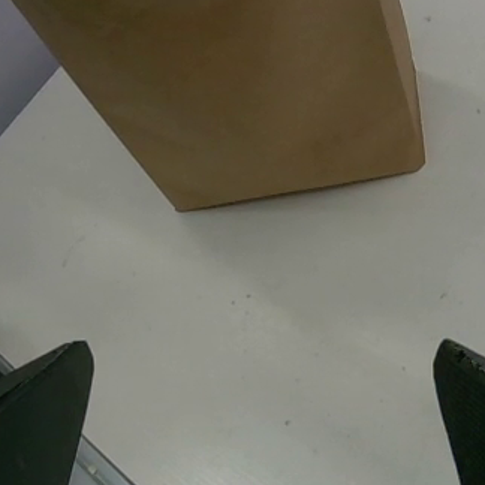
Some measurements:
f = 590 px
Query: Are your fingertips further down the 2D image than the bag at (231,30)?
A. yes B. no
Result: A
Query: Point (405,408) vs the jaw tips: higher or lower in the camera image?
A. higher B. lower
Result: B
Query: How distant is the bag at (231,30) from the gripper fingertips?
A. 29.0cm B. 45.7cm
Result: A
